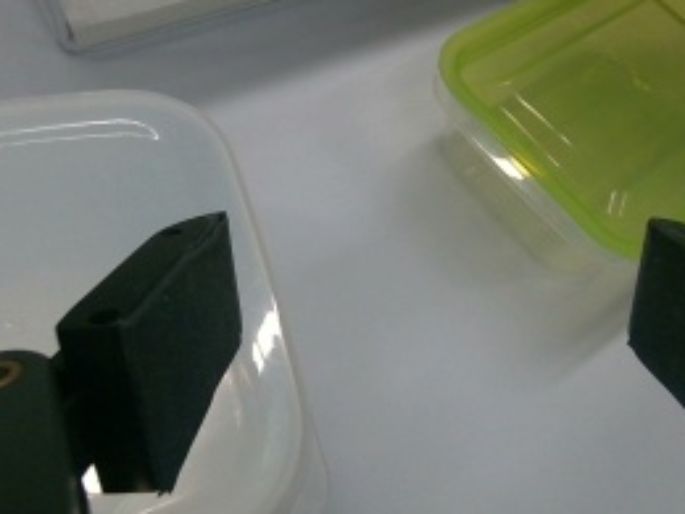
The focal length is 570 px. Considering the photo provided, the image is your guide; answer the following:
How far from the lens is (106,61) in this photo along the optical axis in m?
0.247

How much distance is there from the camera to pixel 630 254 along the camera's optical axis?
0.179 m

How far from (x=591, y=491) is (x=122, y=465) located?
0.553 ft

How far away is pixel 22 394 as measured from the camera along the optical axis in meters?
0.070

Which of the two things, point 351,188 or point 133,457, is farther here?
point 351,188

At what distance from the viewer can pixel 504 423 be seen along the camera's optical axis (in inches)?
7.74

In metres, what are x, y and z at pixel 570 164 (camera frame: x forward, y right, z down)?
(0.196, 0.081, -0.033)

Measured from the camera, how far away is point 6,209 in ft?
0.537

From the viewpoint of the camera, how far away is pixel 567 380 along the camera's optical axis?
206mm

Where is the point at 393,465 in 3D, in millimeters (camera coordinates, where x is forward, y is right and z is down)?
(186, 17, 69)

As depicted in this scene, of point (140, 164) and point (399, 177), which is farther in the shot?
point (399, 177)

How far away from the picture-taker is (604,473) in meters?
0.192

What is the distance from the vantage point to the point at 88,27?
0.237 meters

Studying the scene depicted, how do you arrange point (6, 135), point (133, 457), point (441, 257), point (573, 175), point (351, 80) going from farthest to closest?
point (351, 80) → point (441, 257) → point (573, 175) → point (6, 135) → point (133, 457)

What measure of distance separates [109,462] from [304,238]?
0.483 ft

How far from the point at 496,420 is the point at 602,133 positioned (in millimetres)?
113

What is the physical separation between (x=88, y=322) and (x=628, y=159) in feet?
0.632

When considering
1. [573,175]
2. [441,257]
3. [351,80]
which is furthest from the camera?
[351,80]

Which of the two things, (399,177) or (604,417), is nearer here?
(604,417)

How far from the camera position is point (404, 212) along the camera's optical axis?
0.231m

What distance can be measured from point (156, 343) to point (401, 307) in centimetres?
14.1

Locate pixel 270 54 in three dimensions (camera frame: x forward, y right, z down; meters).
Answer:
(0.259, -0.031, -0.090)
